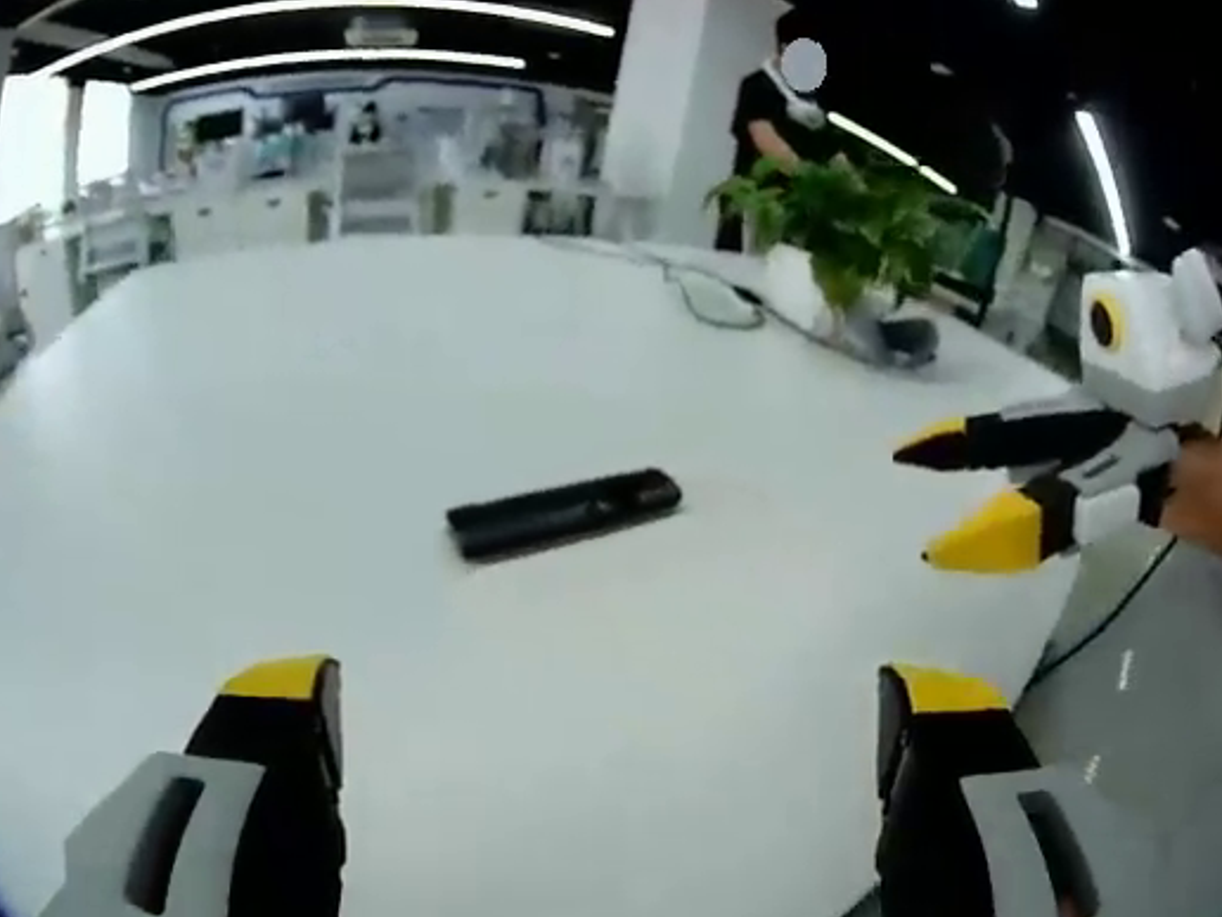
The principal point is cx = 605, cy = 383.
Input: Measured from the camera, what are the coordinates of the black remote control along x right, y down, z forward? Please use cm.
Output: (-3.0, 5.9, 29.2)
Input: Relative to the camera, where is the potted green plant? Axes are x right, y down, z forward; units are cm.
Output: (34.4, -27.3, 62.1)
